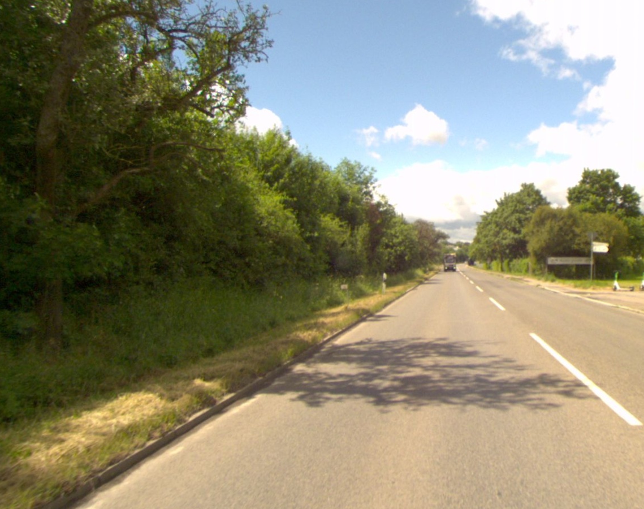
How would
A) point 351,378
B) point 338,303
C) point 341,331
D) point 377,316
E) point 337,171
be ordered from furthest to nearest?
point 337,171 > point 338,303 > point 377,316 > point 341,331 > point 351,378

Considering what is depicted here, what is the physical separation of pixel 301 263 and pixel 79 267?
48.8ft

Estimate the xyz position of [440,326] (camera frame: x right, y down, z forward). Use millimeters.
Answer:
(3188, 1895, 13174)

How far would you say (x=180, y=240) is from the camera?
13.4 meters

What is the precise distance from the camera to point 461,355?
8.92 metres

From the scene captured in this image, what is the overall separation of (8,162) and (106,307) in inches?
133

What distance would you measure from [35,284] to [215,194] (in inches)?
277

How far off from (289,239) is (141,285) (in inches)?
377

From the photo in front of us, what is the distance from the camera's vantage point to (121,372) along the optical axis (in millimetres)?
8443

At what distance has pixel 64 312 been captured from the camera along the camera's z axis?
10.3m

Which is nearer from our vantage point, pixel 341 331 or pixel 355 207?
pixel 341 331

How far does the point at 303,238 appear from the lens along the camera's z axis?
25263 mm

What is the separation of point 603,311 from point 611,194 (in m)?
60.5

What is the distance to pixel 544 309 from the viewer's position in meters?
16.6

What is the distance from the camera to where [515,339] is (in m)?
10.2

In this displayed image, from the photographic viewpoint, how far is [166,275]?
15.3 metres

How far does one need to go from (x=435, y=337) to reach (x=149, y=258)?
6459 mm

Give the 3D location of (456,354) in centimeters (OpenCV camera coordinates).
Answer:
(250, 183, 908)

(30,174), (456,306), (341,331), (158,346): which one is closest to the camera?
(30,174)

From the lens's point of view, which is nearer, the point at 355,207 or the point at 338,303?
the point at 338,303

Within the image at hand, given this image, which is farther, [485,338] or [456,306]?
[456,306]

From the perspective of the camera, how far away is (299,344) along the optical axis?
35.1 feet

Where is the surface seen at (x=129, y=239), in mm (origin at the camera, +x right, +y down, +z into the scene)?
(-3317, -260, 10760)
